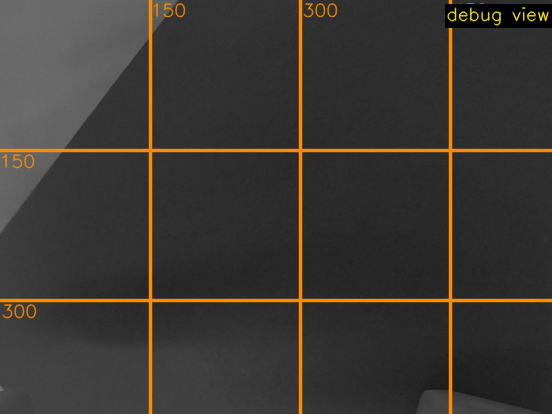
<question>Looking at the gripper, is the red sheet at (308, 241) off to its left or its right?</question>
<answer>Right</answer>
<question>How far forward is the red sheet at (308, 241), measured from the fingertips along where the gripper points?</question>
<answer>About 1.3 centimeters</answer>
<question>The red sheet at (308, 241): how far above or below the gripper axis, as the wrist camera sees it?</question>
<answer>3.6 centimeters up</answer>
